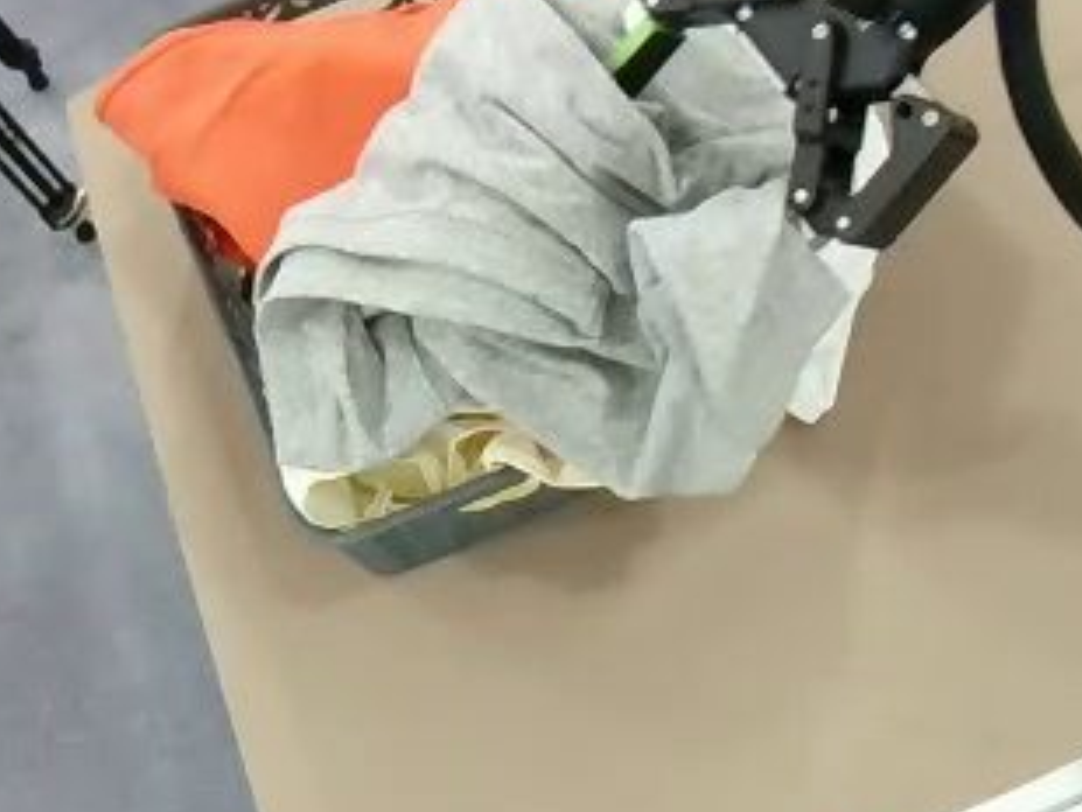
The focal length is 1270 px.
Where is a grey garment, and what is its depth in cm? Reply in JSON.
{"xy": [558, 253], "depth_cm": 47.6}
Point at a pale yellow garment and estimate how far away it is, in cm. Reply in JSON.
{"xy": [467, 446], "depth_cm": 54.6}
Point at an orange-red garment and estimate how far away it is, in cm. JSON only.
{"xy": [246, 113], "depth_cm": 54.3}
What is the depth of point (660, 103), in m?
0.506
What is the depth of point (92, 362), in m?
1.708
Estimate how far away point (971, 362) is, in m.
0.655
